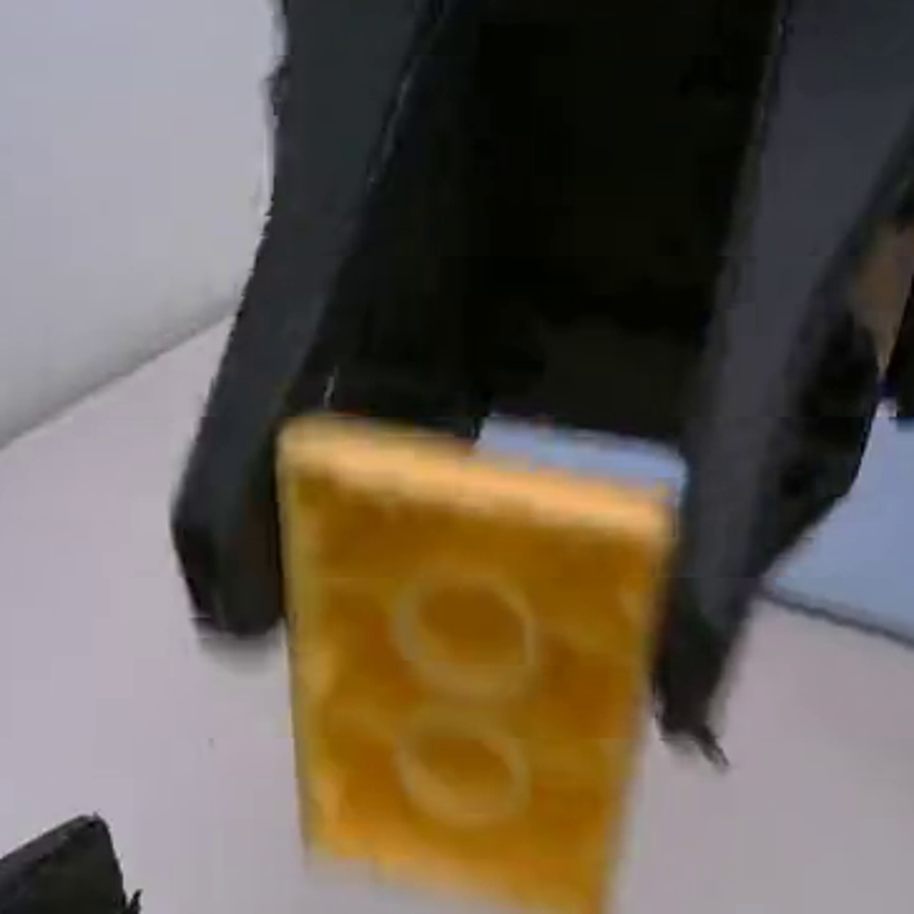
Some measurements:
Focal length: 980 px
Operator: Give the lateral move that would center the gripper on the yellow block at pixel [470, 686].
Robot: 1.0 cm left to line up with the yellow block at pixel [470, 686].
